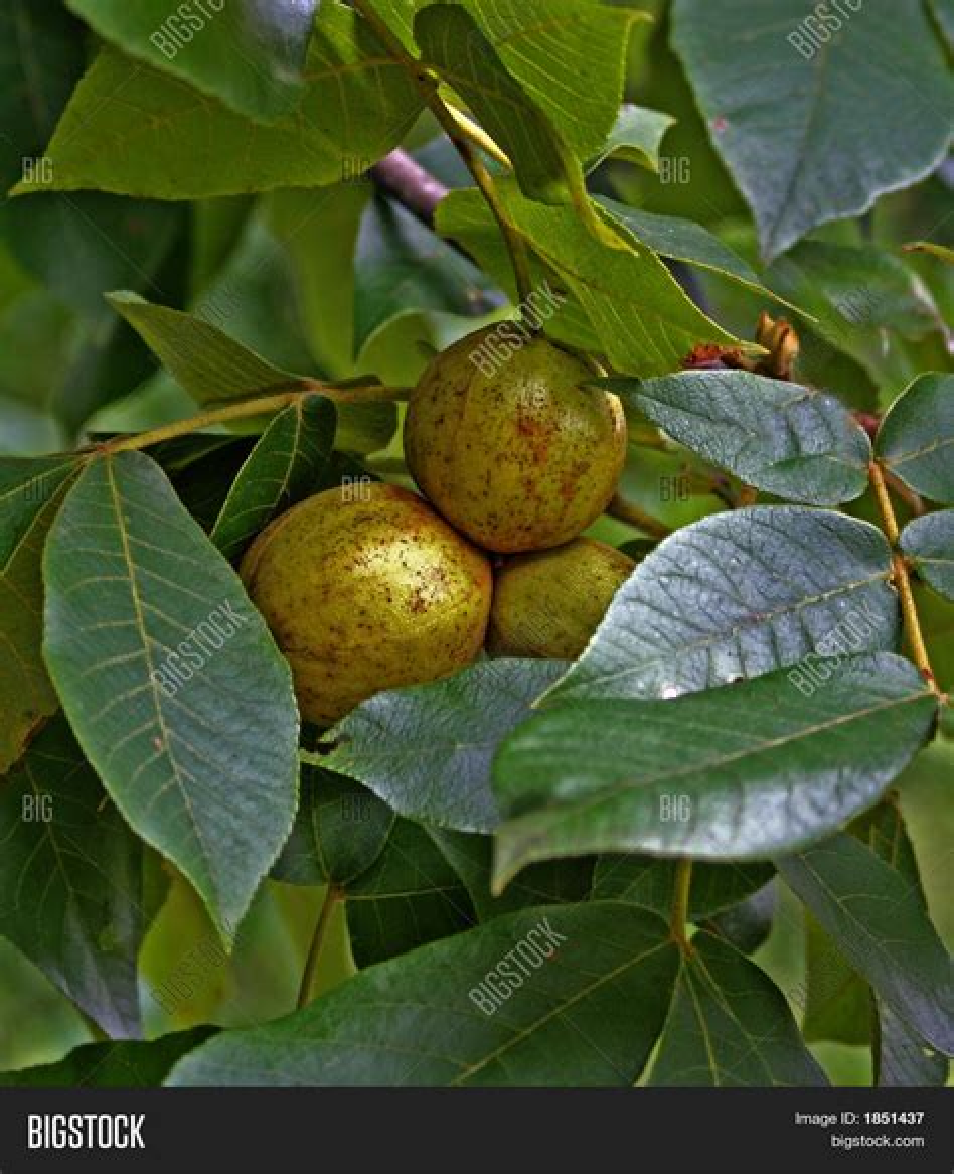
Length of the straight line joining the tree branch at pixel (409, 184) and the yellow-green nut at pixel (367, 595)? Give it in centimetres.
17.4
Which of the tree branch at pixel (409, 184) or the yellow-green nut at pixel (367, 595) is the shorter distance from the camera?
yellow-green nut
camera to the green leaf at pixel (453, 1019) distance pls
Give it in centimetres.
38.3
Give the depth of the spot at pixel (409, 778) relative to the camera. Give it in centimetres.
38.3
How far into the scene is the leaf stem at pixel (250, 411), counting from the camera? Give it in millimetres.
438
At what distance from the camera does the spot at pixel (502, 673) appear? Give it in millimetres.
388
